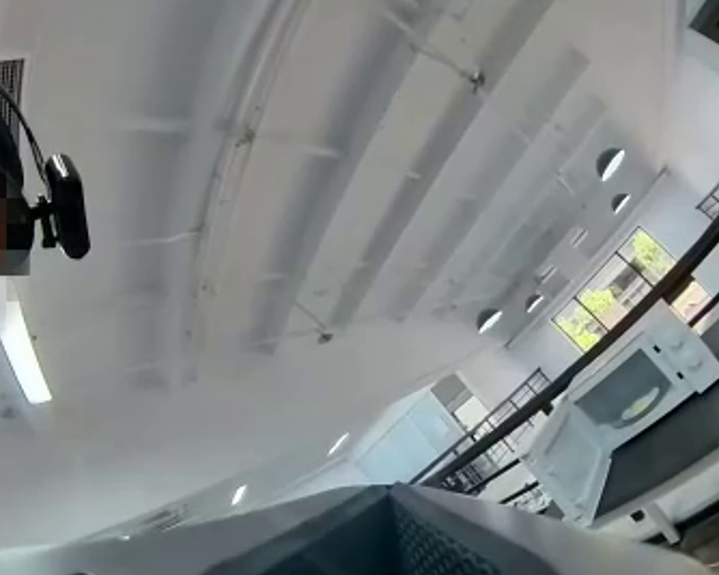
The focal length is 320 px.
Depth comparison of the surface at <577, 515> and the surface at <584, 78>: the farther is the surface at <584, 78>.
The depth at the surface at <156, 203> is 7.6 ft.
Along the camera's viewing axis, the surface at <121, 429> is 10.5 ft out.
The distance of the surface at <552, 48> from the surface at <156, 203> is about 14.2 ft.
The depth at the surface at <552, 48> is 10.0 ft.
